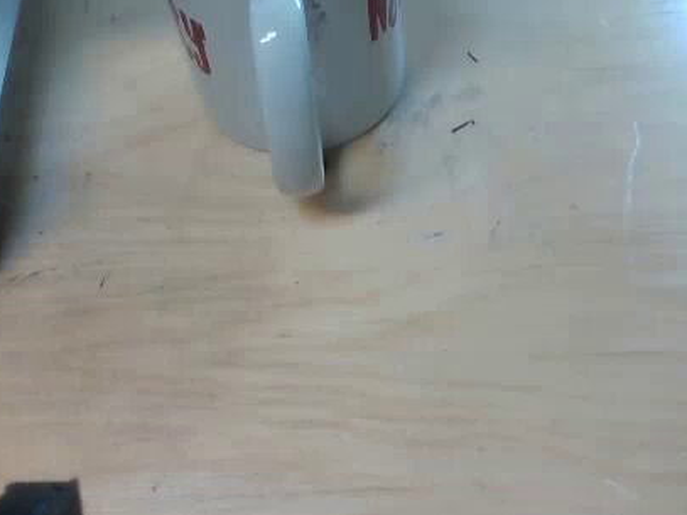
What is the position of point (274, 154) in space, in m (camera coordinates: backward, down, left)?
(-0.328, -0.033, 0.022)

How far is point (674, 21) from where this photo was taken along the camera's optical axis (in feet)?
1.32

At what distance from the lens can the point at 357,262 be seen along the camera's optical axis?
34.7 centimetres

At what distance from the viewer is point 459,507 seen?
0.29 metres

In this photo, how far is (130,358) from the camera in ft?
1.09

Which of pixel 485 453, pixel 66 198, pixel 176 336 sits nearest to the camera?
pixel 485 453

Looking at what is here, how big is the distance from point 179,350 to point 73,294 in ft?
0.15

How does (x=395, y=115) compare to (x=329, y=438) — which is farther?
(x=395, y=115)

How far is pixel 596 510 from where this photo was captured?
0.937 ft

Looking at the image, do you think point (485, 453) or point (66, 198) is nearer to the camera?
point (485, 453)

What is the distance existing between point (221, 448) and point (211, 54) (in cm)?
13.2

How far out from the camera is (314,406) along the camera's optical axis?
1.035 feet

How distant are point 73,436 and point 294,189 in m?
0.10

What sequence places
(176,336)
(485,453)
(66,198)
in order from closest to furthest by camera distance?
(485,453) < (176,336) < (66,198)

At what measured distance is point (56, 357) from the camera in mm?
337

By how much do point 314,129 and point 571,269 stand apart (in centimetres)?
9.5

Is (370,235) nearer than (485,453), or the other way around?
(485,453)

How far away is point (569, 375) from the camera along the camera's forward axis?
0.31 m

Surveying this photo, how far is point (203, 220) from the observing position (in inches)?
14.39

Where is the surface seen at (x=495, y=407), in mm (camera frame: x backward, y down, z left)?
(-309, 45, -46)

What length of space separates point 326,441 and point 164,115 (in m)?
0.16

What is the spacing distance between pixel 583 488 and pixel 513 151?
131 mm

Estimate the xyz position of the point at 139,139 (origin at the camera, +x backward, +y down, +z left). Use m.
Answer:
(-0.393, -0.044, 0.077)
